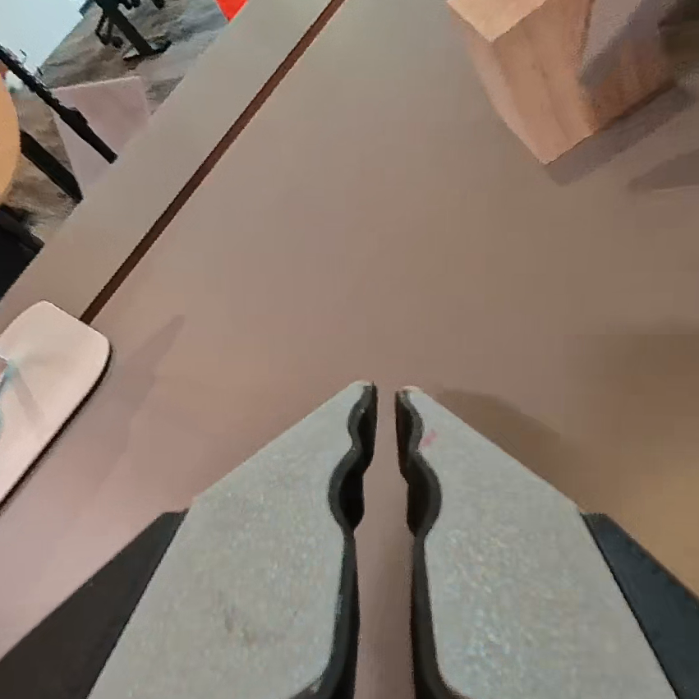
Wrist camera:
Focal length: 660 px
Tell me which of pixel 462,415 and pixel 490,535 is more distant from the lens.
Answer:
Pixel 462,415
Compute the depth of pixel 531,548 in camera coordinates. (Unit: meters)
Answer:
Approx. 0.085 m
Give me the range from the camera to pixel 618,370. (Unit: meters)
Answer:
Approx. 0.184 m
